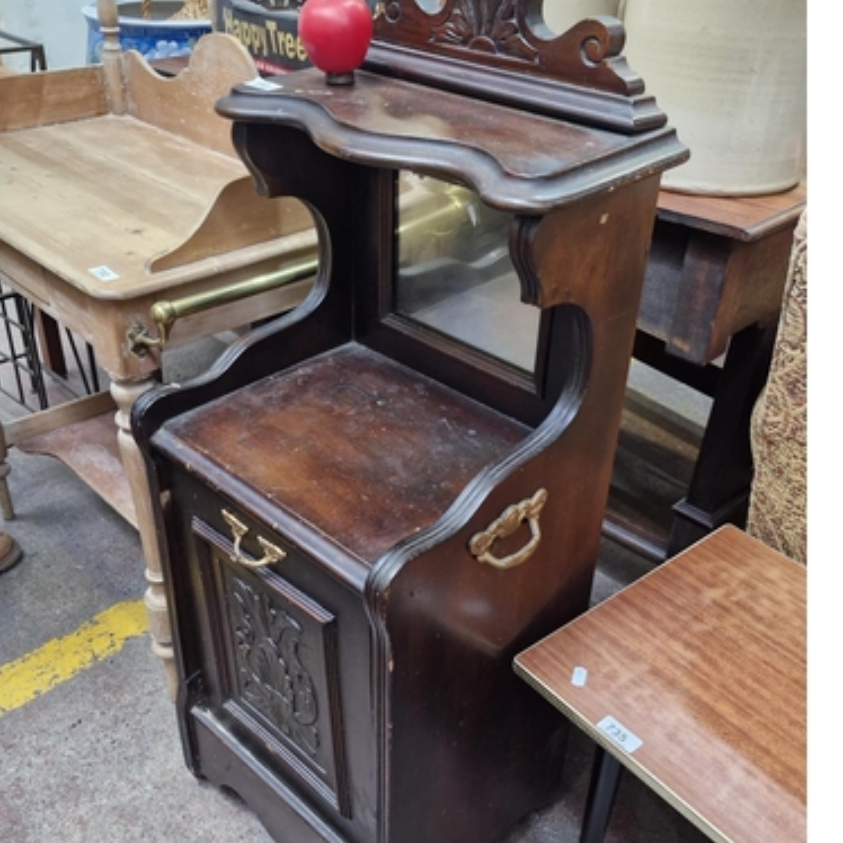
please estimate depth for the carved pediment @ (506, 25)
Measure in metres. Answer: 1.28m
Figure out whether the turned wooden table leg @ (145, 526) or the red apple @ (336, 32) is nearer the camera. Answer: The red apple
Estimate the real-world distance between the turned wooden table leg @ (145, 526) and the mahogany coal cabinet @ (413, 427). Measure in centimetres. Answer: 51cm
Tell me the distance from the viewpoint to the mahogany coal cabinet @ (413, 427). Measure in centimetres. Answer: 148cm
